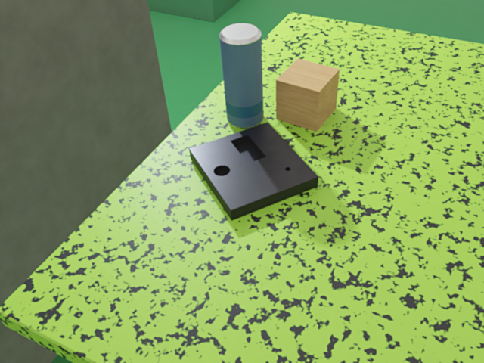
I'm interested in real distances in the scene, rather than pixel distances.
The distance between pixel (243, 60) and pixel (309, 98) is 102 mm.
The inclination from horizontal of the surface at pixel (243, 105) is 90 degrees.
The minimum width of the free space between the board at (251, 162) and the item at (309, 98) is 31 mm.
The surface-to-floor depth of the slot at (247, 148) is 12 mm.
